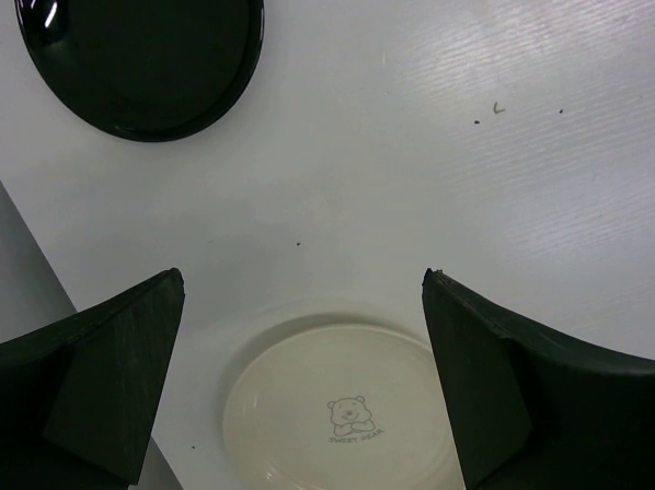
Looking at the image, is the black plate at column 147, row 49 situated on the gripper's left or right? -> I'm going with left.
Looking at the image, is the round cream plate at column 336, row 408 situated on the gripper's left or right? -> I'm going with right.
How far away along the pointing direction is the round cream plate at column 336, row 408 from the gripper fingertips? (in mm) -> About 29mm, forward only.
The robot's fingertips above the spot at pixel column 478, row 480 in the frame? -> Yes.
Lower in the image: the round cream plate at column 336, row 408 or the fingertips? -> In the image, the round cream plate at column 336, row 408 appears lower than the fingertips.
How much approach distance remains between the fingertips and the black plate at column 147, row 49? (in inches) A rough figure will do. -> Still 7in.
